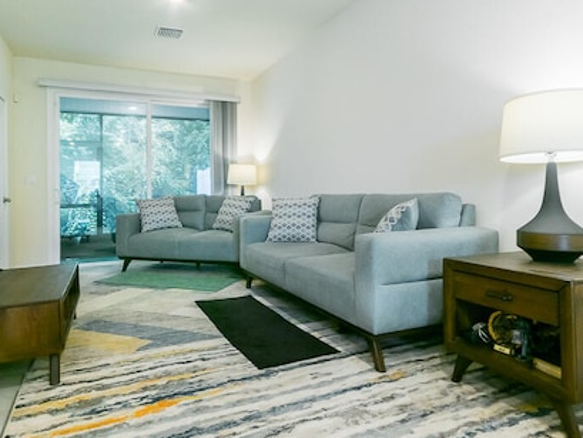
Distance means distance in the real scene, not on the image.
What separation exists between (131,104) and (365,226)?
379 cm

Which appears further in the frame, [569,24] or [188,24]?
[188,24]

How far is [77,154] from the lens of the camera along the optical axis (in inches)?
194

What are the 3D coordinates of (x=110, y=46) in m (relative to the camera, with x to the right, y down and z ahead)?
(-2.03, -1.93, 4.24)

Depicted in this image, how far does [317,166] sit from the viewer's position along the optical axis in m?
4.14

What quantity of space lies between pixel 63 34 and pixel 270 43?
2168 millimetres

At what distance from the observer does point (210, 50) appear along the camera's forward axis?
4439 mm

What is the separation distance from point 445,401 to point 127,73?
5.12m

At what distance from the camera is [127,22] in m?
3.65

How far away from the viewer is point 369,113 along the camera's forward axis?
331 cm

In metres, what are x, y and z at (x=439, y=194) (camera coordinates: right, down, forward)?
(0.90, -0.15, 2.44)

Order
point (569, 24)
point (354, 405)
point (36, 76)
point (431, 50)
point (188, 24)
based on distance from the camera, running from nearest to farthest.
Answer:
point (354, 405), point (569, 24), point (431, 50), point (188, 24), point (36, 76)

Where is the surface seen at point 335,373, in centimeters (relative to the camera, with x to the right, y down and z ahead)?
(21, 74, 192)

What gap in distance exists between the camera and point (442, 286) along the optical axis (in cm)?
207

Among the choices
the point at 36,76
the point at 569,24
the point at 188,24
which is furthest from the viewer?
the point at 36,76

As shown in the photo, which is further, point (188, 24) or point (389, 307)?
point (188, 24)

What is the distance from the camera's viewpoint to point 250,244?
11.5 ft

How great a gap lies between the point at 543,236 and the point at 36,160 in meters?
5.18

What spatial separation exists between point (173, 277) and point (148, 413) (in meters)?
2.60

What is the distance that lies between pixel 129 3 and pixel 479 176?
10.3 feet

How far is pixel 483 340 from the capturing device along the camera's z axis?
1.77 metres

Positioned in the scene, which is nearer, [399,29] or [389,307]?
[389,307]

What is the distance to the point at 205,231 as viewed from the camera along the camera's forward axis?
457 cm
